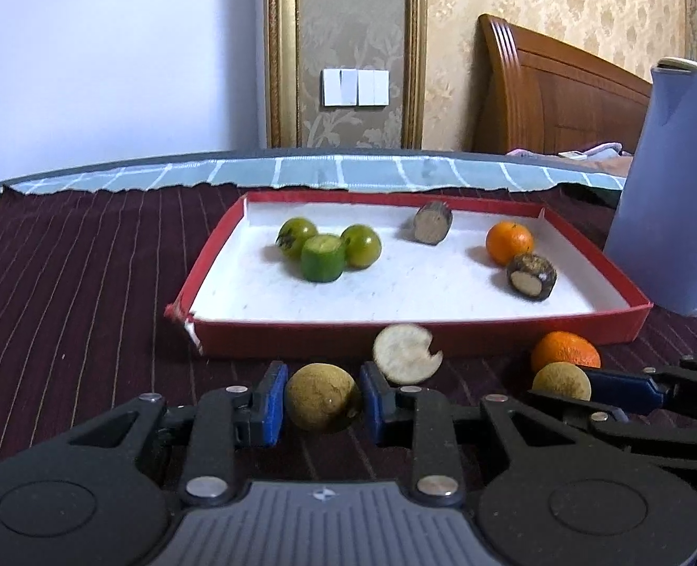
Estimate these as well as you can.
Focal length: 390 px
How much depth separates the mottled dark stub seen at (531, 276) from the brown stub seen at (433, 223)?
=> 3 inches
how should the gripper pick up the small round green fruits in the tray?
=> gently, so they don't get squashed
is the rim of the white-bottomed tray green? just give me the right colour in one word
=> red
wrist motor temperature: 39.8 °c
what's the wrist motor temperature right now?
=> the wrist motor is at 39.8 °c.
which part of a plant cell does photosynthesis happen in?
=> the chloroplasts
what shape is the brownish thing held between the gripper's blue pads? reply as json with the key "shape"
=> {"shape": "round"}
